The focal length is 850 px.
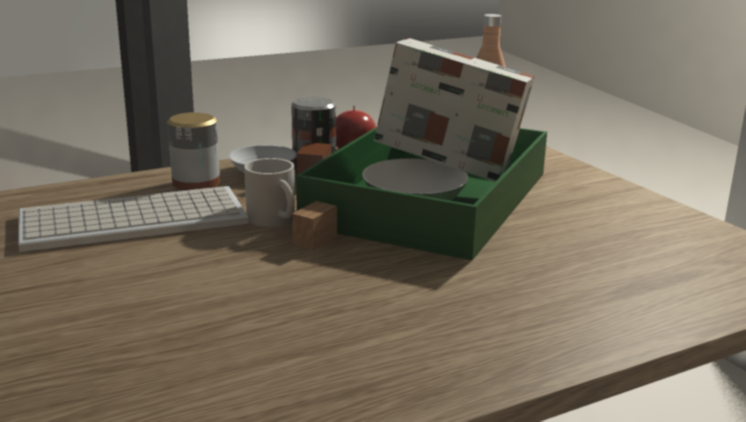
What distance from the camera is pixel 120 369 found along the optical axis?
852 mm

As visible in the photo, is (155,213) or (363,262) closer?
(363,262)

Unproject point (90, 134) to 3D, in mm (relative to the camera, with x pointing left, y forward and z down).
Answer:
(1383, 4169, -372)

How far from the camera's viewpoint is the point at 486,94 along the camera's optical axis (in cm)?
124.1

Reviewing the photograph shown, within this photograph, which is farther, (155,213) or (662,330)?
(155,213)

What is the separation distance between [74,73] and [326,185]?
469.1 cm

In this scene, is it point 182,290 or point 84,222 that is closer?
point 182,290

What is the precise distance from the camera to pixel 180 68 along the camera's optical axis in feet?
10.810

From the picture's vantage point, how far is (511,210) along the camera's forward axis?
1261mm

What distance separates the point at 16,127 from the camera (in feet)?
14.015

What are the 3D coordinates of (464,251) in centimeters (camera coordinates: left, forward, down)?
(-11.8, 110.7, 5.2)

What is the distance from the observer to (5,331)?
91.6 cm

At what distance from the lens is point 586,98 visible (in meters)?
5.023

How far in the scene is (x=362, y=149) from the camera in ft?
4.458

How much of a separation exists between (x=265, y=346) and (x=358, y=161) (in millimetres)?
513

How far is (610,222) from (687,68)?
3.576 meters

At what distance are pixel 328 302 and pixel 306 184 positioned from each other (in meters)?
0.236

